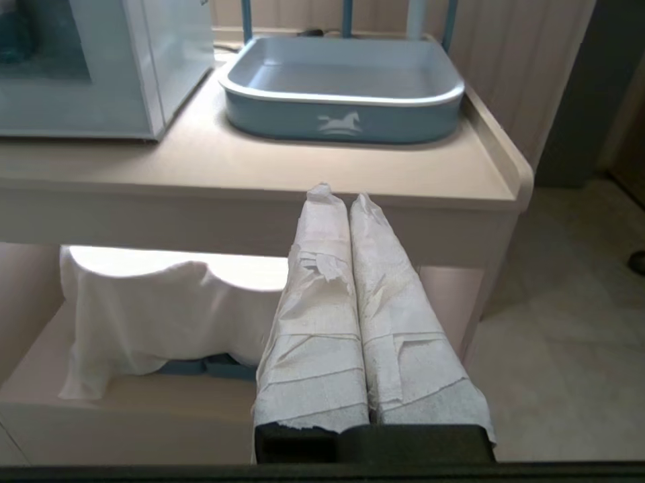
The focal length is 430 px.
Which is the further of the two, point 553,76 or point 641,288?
point 641,288

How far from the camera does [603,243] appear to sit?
1.81m

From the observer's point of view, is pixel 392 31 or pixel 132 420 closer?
pixel 132 420

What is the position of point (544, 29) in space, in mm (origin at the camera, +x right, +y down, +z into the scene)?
(481, -461, 964)

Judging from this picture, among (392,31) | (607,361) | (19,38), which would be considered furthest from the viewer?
(607,361)

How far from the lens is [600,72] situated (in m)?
1.89

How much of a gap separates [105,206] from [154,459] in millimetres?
610

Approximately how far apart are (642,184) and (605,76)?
0.55 metres

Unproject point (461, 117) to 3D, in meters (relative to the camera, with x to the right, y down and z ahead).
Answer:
(0.199, -0.179, 0.637)

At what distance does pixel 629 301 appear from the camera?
1.58m

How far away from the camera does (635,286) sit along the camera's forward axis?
1634 millimetres

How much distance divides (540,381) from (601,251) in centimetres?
73.8

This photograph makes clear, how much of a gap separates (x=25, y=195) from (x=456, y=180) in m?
0.49

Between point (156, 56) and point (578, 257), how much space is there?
172.3 cm

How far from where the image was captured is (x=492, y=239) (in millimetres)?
497

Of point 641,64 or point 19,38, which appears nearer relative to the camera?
point 19,38

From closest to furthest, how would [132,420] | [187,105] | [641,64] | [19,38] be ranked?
[19,38]
[187,105]
[132,420]
[641,64]

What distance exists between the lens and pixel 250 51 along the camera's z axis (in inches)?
29.53

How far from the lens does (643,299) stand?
1.59 meters

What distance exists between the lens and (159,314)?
746 millimetres

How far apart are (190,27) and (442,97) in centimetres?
37.7

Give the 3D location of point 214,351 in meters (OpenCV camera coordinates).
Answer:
(-0.197, 0.200, 0.787)

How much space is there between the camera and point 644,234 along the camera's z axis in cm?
185.9
